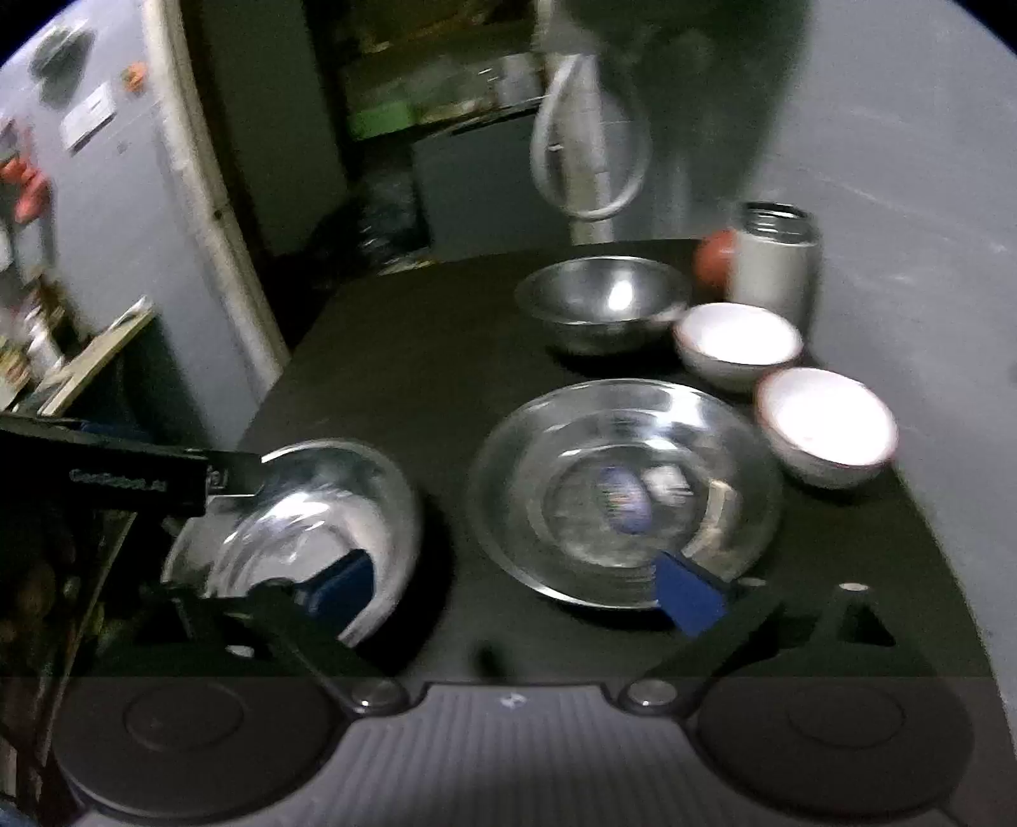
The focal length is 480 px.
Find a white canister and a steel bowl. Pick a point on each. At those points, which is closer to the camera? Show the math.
White canister: pixel (775, 236), depth ≈ 29.3 cm
Steel bowl: pixel (598, 305), depth ≈ 38.2 cm
Comparison: 29.3 < 38.2
Closer to the camera: white canister
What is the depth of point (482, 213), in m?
1.09
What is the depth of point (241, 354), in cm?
92.8
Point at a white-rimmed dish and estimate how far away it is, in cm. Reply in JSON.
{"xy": [824, 423], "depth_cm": 25.4}
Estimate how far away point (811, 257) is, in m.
0.30
